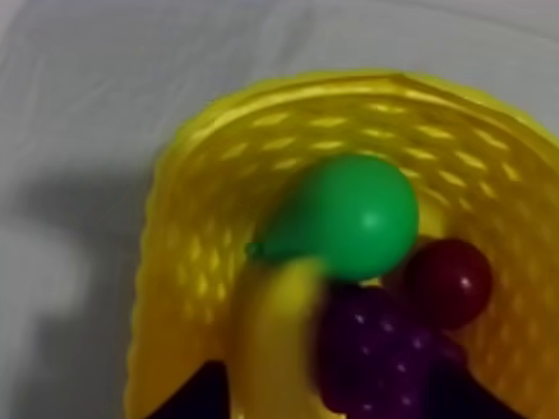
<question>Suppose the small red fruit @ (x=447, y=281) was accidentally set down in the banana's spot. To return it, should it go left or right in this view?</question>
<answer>right</answer>
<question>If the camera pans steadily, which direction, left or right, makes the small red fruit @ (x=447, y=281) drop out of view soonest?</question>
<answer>left</answer>
